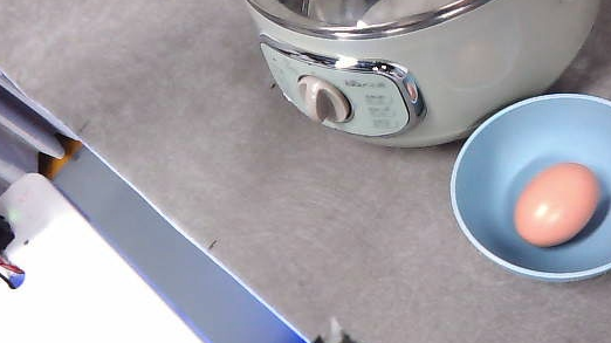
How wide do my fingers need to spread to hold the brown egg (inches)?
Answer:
2.3
